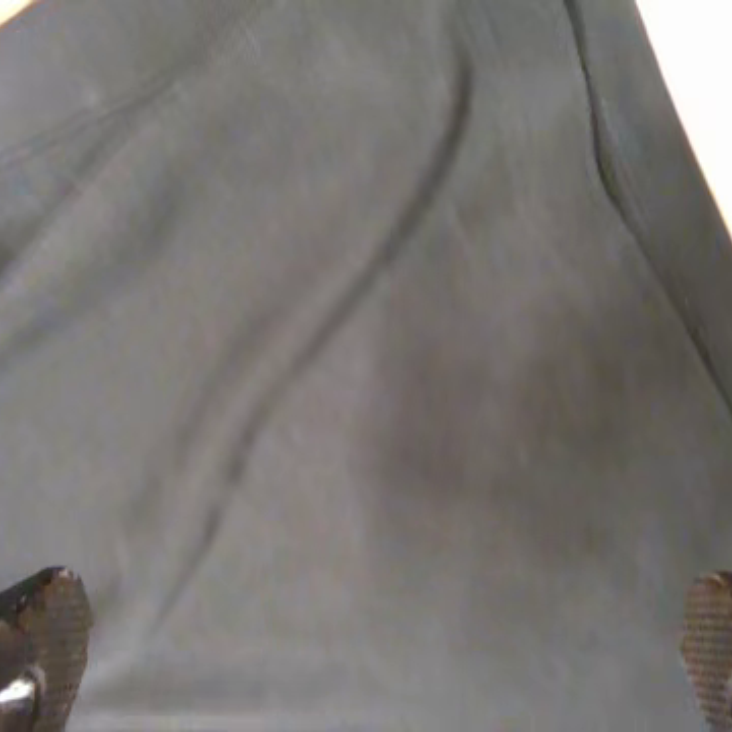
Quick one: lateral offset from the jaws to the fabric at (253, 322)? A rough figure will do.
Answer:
I'd say 0.04 m left.
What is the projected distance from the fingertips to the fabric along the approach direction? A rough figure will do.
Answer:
Estimated 0.12 m.
